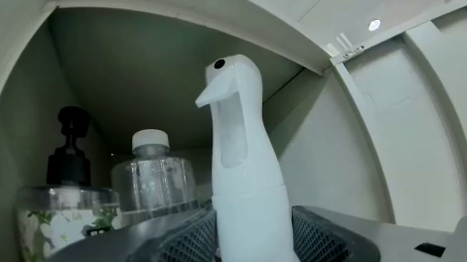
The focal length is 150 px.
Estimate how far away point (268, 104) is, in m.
0.26
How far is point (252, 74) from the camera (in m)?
0.10
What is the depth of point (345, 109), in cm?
16.3
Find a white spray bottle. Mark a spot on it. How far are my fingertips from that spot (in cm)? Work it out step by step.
Where the fingertips would meet: pixel (265, 207), depth: about 11.0 cm
White spray bottle: pixel (250, 202), depth: about 8.3 cm
Ahead = object depth - fingertip depth = 8.3 - 11.0 = -2.7 cm
Right of the fingertips: about -1.1 cm
Down from the fingertips: about -1.6 cm
Total distance = sqrt(ahead^2 + right^2 + down^2) = sqrt((-2.7)^2 + (-1.1)^2 + (-1.6)^2) = 3.3 cm
